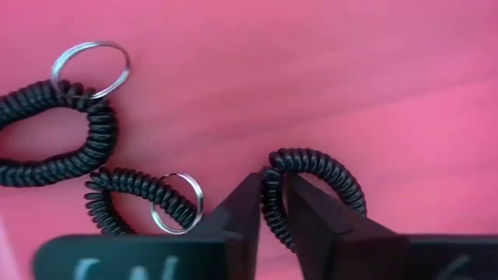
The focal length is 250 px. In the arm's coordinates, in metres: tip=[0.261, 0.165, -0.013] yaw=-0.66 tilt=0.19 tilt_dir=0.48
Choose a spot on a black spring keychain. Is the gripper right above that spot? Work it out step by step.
Black spring keychain: pixel (319, 175)
Where the gripper would land: (274, 186)
Gap right in the image ≈ 0.018 m
Gap up in the image ≈ 0.006 m
Image right, in the arm's axes = (cos(yaw), sin(yaw)) = (cos(-0.66), sin(-0.66)) = (0.790, -0.613)
Image up, in the arm's axes = (-sin(yaw), cos(yaw)) = (0.613, 0.790)
Move = gap right × image right + gap up × image up = 0.018 × (0.790, -0.613) + 0.006 × (0.613, 0.790) = (0.018, -0.006) m
New position = tip + move = (0.261, 0.165) + (0.018, -0.006) = (0.279, 0.159) m
Distance to move = √(0.018² + (-0.006)²) = 0.019 m
Lined up (within 0.02 m)? 0.019 < 0.02, so yes
